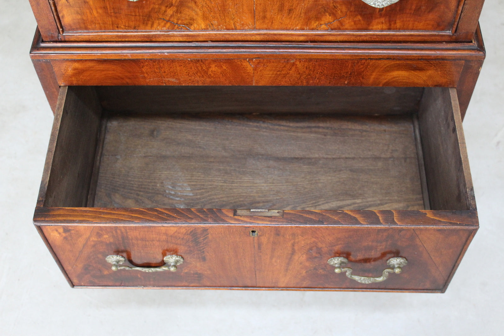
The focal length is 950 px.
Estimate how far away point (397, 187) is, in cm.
164.1
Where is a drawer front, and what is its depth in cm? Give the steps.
Pixel: (256, 256)
Endpoints: (54, 250), (459, 256)
Size in the image = √((459 - 54)² + (256 - 250)²) = 405 px
Physical size ≈ 61.6 cm
Depth = focal length × physical size / size in the image = 950 × 61.6 / 405 = 144.5 cm
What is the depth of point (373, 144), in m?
1.69
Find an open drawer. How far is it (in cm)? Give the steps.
Pixel: (257, 189)
Endpoints: (42, 186), (472, 192)
Size in the image = √((472 - 42)² + (192 - 186)²) = 430 px
Physical size ≈ 73.4 cm
Depth = focal length × physical size / size in the image = 950 × 73.4 / 430 = 162.2 cm
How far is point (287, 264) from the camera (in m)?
1.47
